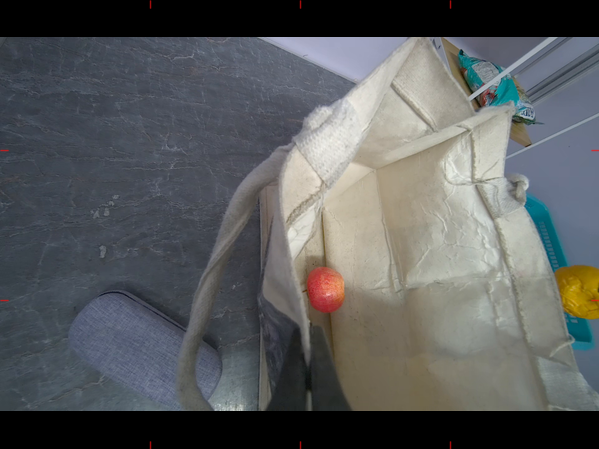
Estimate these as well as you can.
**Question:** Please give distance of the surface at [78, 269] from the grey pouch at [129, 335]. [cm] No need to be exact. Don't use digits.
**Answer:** Ten centimetres

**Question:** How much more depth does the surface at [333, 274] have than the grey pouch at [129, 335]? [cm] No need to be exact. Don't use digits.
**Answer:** Nine centimetres

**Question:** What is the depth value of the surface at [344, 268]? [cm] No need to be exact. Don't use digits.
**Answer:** Thirty-five centimetres

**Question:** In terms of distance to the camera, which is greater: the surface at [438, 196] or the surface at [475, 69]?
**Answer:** The surface at [475, 69]

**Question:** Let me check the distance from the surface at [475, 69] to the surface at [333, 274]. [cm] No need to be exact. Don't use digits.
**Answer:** Fifty-one centimetres

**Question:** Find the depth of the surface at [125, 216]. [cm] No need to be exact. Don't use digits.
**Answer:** Twenty-eight centimetres

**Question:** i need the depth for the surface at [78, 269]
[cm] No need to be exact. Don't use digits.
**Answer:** Twenty-four centimetres

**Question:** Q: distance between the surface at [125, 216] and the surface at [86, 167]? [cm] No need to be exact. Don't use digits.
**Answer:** Eight centimetres

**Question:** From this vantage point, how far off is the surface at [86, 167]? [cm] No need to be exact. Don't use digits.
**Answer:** Twenty-seven centimetres

